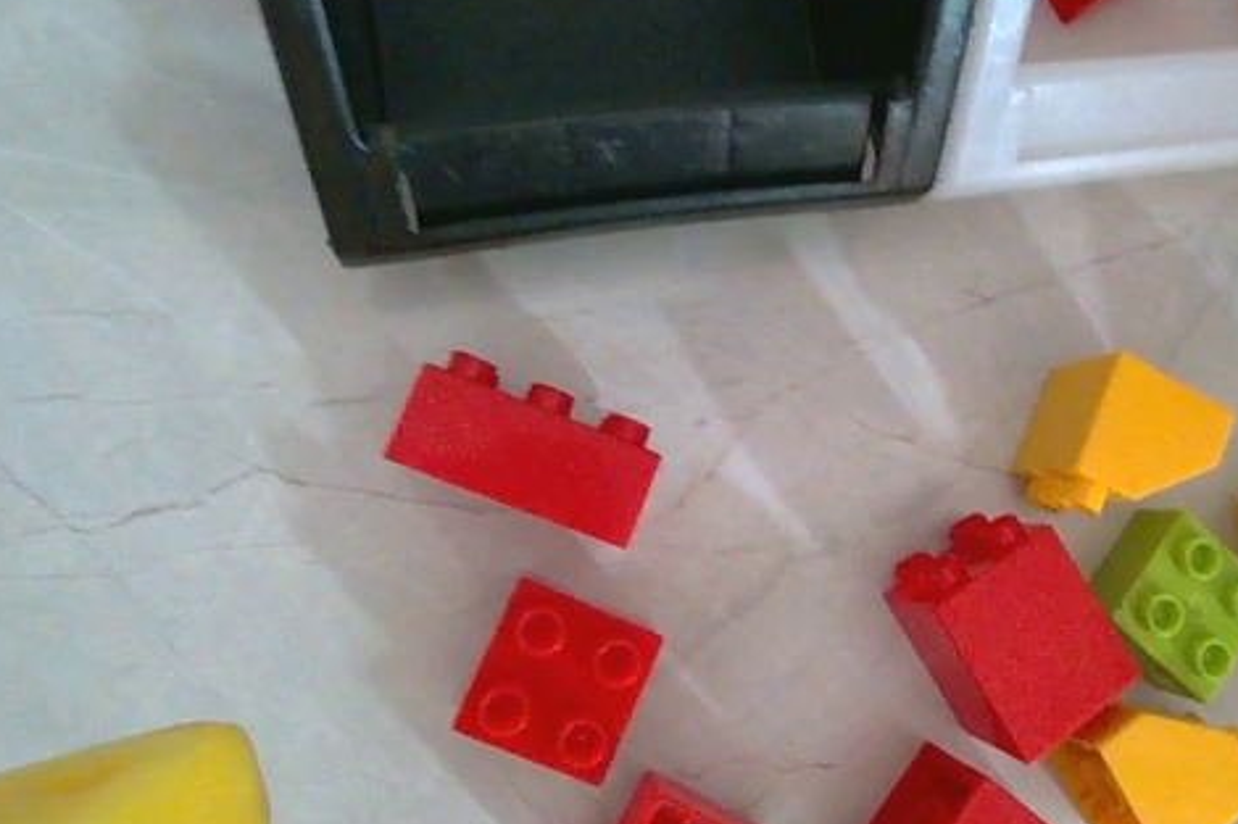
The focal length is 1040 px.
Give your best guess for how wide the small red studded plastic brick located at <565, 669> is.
About 3.0 cm.
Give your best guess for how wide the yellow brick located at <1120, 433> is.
About 3.8 cm.
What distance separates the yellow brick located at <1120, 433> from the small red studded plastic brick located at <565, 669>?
About 12.5 cm.
